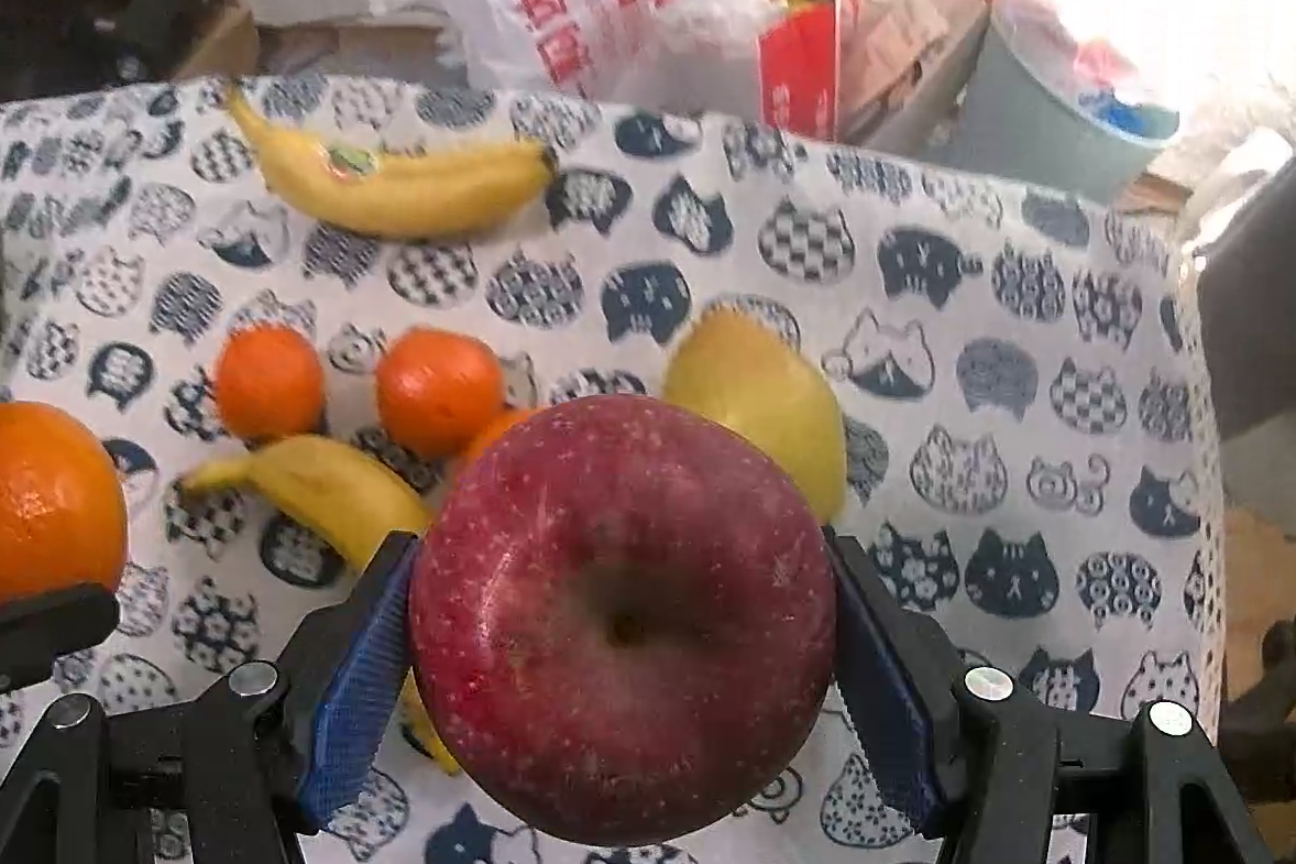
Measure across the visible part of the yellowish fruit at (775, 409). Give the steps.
Physical size ≈ 6.7 cm
Opposite edges: (685, 339), (845, 463)
Apparent size = √((845 - 685)² + (463 - 339)²) = 202 px
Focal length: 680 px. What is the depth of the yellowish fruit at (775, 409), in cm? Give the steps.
Distance from the camera = focal length × physical size / apparent size = 680 × 6.7 / 202 = 22.6 cm
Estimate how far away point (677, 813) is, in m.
0.08
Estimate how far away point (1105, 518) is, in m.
0.23
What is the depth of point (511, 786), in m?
0.08
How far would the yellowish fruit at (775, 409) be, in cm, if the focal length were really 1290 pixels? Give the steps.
Distance from the camera = focal length × physical size / apparent size = 1290 × 6.7 / 202 = 42.8 cm
